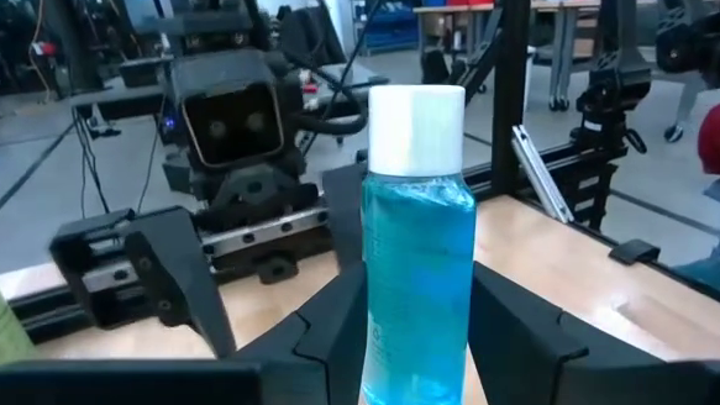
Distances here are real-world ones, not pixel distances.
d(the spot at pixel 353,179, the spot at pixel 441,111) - 4.3 inches
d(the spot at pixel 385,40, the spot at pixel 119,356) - 181.7 inches
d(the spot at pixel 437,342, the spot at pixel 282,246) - 5.5 inches
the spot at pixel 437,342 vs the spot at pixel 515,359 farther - the spot at pixel 437,342
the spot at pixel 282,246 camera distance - 8.9 inches
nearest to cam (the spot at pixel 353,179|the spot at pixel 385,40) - the spot at pixel 353,179
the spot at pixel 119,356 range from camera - 14.8 inches
